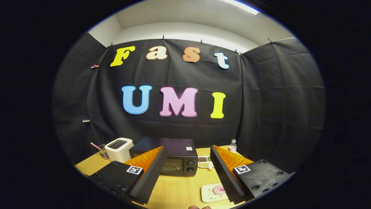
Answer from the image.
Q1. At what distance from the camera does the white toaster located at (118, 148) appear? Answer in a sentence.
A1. From where the picture was taken, the white toaster located at (118, 148) is about 367 mm away.

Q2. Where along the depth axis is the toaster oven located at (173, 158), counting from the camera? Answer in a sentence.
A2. The distance from the camera to the toaster oven located at (173, 158) is 354 mm.

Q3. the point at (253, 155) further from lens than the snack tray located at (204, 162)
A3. Yes

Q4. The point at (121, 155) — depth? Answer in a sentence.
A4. The range from the camera to the point at (121, 155) is 353 mm.

